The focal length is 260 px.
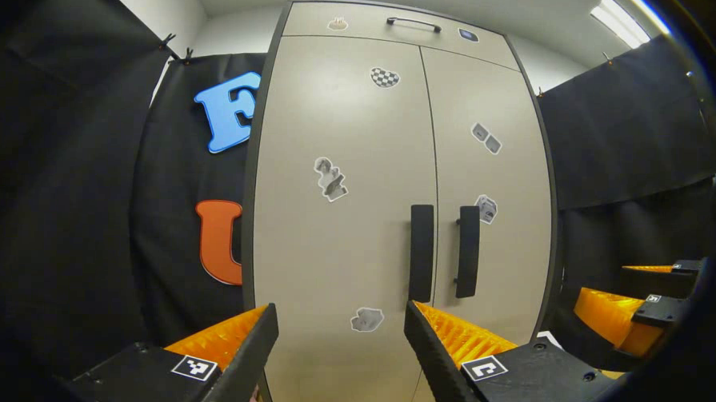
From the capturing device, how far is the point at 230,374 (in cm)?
6.4

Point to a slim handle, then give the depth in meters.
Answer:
[417,21], 0.367 meters

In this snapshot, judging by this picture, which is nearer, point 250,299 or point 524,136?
point 250,299

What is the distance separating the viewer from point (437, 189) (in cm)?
33.0

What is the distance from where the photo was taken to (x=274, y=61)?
319mm

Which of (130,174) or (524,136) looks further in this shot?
(130,174)

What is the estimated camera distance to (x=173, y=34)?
0.59 meters

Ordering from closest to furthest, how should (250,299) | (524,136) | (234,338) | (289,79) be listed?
(234,338) < (250,299) < (289,79) < (524,136)

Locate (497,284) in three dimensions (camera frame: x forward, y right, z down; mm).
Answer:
(328, 211, 143)

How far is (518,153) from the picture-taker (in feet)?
1.17

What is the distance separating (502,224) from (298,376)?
1.272 feet

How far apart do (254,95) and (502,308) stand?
93.7 centimetres

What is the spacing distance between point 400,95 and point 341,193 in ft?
0.61

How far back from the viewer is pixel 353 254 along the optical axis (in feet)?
1.00

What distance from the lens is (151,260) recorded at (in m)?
0.58

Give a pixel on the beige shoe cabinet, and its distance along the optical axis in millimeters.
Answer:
(334,144), 317 millimeters

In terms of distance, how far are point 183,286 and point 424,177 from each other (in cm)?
74.5

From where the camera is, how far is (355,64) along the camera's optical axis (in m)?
0.34

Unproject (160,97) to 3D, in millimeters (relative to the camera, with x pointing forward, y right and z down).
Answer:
(653, -720, -430)
